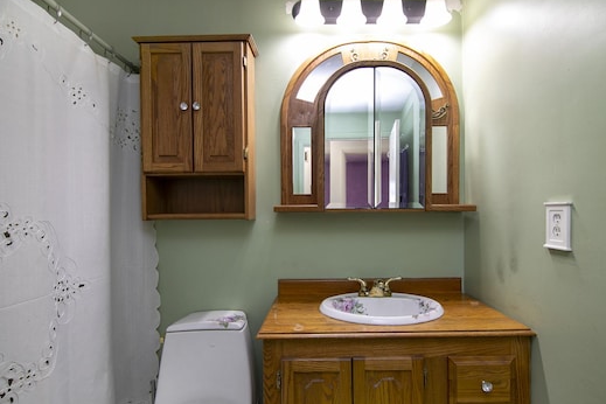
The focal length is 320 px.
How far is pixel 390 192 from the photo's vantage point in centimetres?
148

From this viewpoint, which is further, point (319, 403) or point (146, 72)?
point (146, 72)

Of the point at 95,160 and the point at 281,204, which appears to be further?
the point at 281,204

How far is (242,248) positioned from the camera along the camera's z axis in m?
1.60

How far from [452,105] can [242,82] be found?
98cm

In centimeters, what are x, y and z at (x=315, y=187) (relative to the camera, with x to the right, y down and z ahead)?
(6, -6, 151)

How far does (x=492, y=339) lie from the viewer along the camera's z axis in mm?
1039

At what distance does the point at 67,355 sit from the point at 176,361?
39 cm

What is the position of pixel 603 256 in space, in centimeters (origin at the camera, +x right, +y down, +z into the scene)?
(74, 14, 76)

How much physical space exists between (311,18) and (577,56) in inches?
40.9

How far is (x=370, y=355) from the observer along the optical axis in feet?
3.47

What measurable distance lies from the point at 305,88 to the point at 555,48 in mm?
962

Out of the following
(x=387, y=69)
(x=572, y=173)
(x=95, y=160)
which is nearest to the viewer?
(x=572, y=173)

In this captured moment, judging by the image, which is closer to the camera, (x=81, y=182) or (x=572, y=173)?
(x=572, y=173)

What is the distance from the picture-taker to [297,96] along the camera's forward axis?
1572 mm

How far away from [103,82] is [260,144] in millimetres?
669

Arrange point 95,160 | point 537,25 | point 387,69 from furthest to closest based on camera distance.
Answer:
point 387,69, point 95,160, point 537,25

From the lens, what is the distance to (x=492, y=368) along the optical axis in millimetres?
1026

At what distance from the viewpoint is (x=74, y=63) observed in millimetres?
1195

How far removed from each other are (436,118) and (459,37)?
1.40ft

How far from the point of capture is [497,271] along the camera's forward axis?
1.26 meters

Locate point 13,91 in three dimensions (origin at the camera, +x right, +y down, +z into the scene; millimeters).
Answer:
(-811, -307, 969)

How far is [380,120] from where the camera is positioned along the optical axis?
149 cm
